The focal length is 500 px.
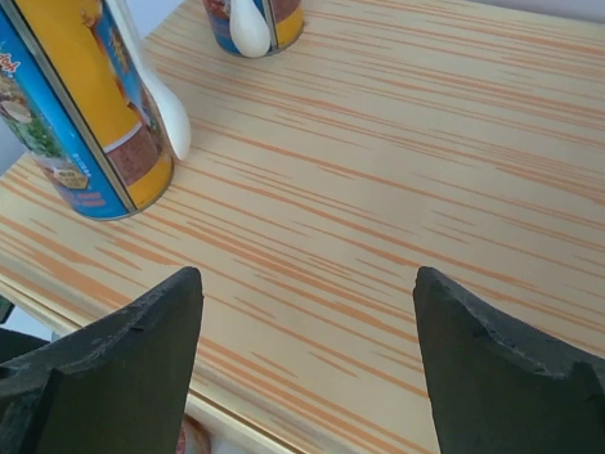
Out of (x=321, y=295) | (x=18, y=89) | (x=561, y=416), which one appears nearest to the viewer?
(x=561, y=416)

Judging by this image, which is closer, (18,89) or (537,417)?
(537,417)

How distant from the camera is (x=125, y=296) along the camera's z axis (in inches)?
9.69

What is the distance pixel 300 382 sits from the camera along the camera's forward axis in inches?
8.30

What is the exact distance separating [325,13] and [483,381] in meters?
0.318

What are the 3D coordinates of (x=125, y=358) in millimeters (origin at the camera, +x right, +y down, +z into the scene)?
(-31, 23, 88)

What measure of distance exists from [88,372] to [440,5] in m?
0.339

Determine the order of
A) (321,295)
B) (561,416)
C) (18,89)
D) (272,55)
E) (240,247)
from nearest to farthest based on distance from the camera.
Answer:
1. (561,416)
2. (18,89)
3. (321,295)
4. (240,247)
5. (272,55)

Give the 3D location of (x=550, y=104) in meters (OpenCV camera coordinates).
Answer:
(0.139, -0.069, 0.276)

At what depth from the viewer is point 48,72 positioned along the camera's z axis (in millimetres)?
199

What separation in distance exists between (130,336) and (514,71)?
28.0 cm

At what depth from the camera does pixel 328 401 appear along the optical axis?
0.205m

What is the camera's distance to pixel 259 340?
8.84 inches

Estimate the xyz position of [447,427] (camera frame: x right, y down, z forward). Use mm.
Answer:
(33, 46, 115)

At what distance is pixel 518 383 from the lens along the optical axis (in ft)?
0.251

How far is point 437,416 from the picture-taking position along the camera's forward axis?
12.4 cm

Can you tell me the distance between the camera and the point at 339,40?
336mm

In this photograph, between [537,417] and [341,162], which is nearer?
[537,417]

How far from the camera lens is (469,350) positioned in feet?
0.325

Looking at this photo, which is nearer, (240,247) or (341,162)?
(240,247)

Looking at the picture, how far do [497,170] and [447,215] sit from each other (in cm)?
3.9

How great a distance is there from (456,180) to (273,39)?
0.157 metres
